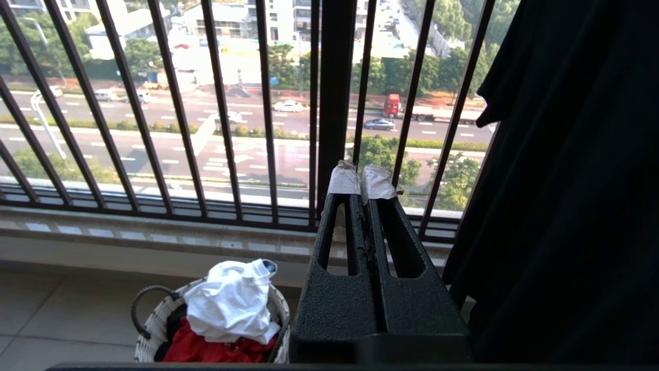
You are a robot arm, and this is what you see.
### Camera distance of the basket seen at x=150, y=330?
About 86.2 centimetres

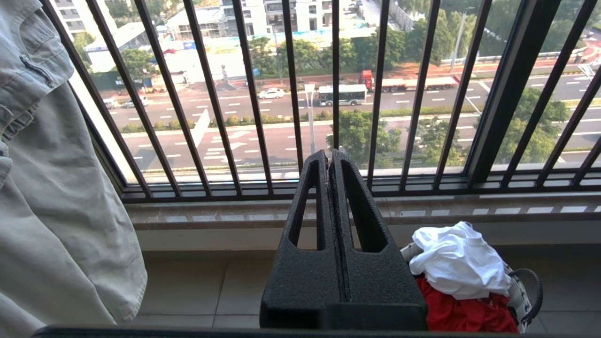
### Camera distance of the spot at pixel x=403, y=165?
About 109.5 centimetres

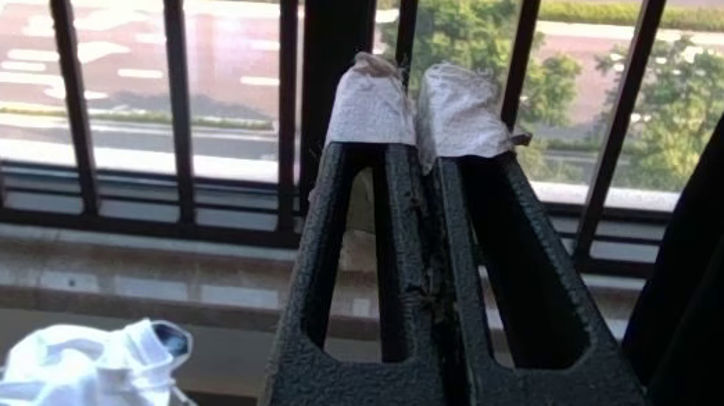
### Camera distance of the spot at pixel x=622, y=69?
About 101.5 centimetres

